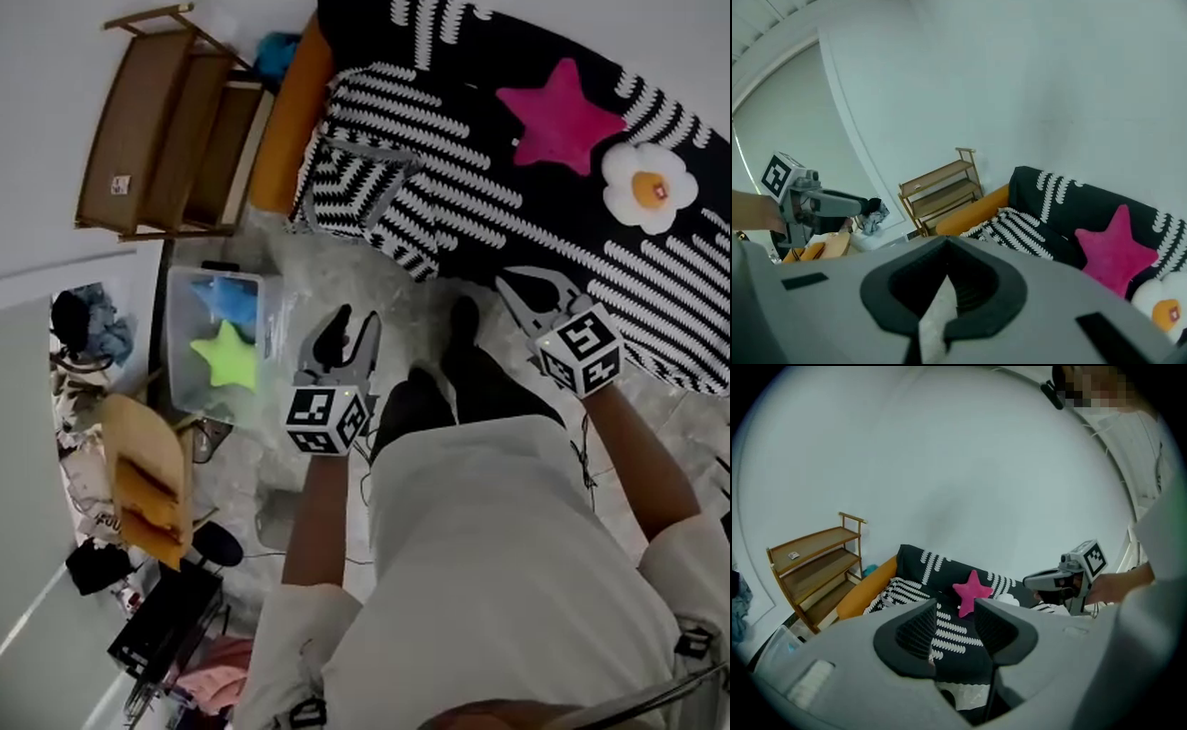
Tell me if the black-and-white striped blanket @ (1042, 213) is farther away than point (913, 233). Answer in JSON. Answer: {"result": false}
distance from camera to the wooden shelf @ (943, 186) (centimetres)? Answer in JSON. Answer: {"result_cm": 144.6}
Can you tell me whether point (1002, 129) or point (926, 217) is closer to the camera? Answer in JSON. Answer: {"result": "point (1002, 129)"}
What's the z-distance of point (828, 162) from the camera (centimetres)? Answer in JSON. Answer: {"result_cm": 103.8}
